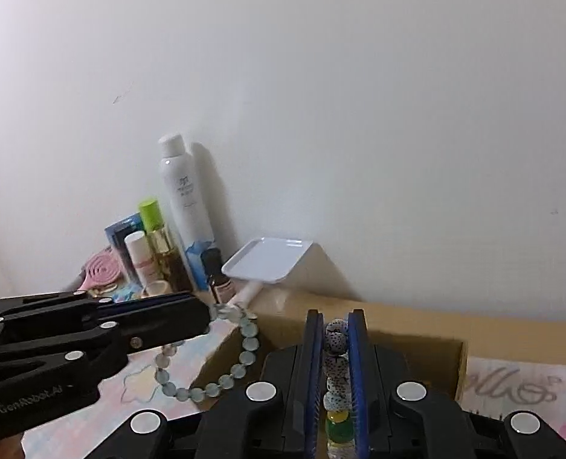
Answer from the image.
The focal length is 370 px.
Q1. Which lies at a shorter distance from the camera: the surface at (112,51) or the surface at (442,78)?
[A] the surface at (442,78)
[B] the surface at (112,51)
A1. [A] the surface at (442,78)

Q2. Which lies at a shorter distance from the camera: the box at pixel (432,362) or the green bead at pixel (340,430)?
[A] the box
[B] the green bead
A2. [B] the green bead

Q3. Taking depth into account, what's the distance between the green bead at pixel (340,430) and the surface at (76,225)?
[A] 40.2 cm
[B] 84.8 cm
[C] 178.9 cm
A3. [B] 84.8 cm

Q4. So how far away from us is the surface at (363,302) in this picture?
[A] 286.0 cm
[B] 87.5 cm
[C] 48.4 cm
[D] 158.2 cm
A4. [C] 48.4 cm

Q5. The surface at (537,58) vs the surface at (76,225): is the first one farther from the camera?
[A] No
[B] Yes
A5. [A] No

Q6. Say which is nearer to the lens: the surface at (194,286) or the surface at (544,247).
[A] the surface at (194,286)
[B] the surface at (544,247)
A6. [B] the surface at (544,247)

